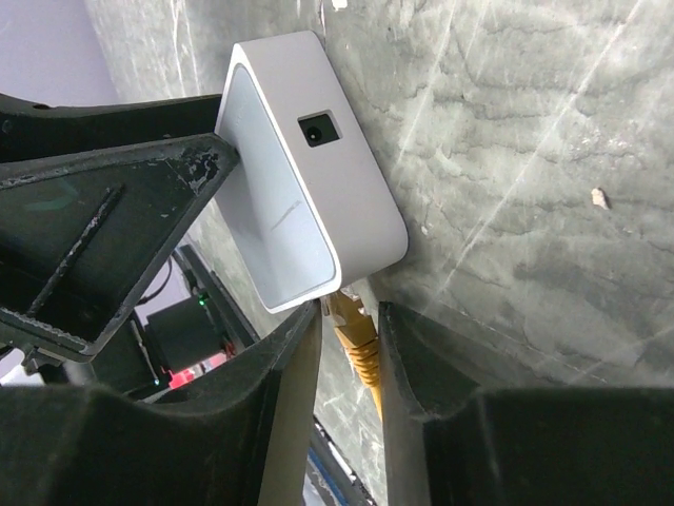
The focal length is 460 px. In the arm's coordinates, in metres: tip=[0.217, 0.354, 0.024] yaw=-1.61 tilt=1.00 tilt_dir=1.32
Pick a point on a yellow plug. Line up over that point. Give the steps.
Yellow plug: at (343, 308)
Going straight down, the gripper lands at: (348, 308)
Offset right in the image: about -0.001 m
Offset up in the image: about 0.000 m
Image right, in the arm's axes = (cos(yaw), sin(yaw)) = (cos(-1.61), sin(-1.61)) = (-0.039, -0.999)
Image up, in the arm's axes = (-sin(yaw), cos(yaw)) = (0.999, -0.039)
Move = offset right * image right + offset up * image up = -0.001 * (-0.039, -0.999) + 0.000 * (0.999, -0.039) = (0.000, 0.001) m
New position = tip + move = (0.217, 0.354) + (0.000, 0.001) = (0.217, 0.355) m
Length of the move = sqrt(0.000^2 + 0.001^2) = 0.001 m
Lined up before moving (within 0.02 m)? 0.001 < 0.02, so yes
